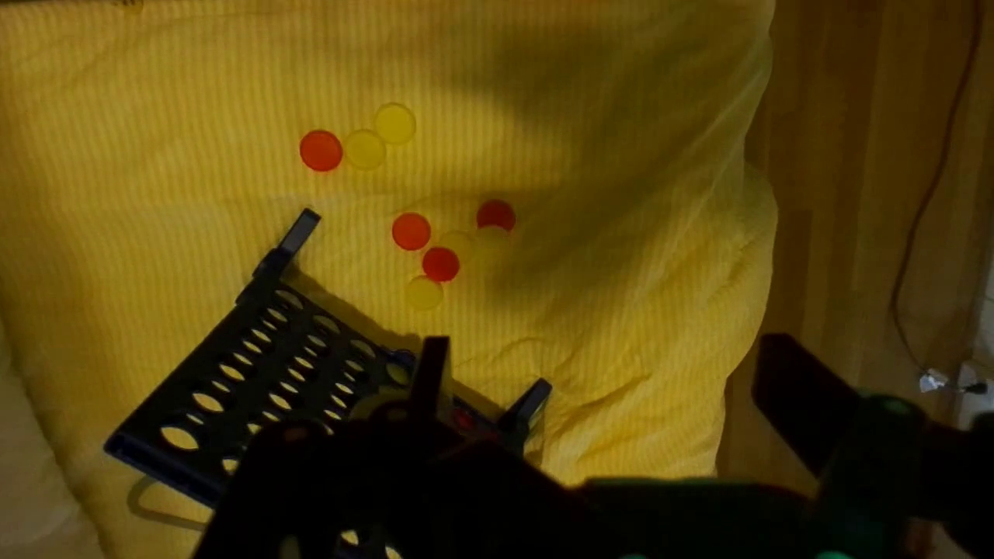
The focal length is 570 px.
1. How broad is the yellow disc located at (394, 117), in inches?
I'd say 1.2 in.
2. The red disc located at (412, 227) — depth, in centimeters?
48.3 cm or so.
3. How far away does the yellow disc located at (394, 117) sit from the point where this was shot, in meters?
The yellow disc located at (394, 117) sits about 0.447 m away.
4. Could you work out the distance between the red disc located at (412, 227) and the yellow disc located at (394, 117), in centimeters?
Approximately 9.1 cm.
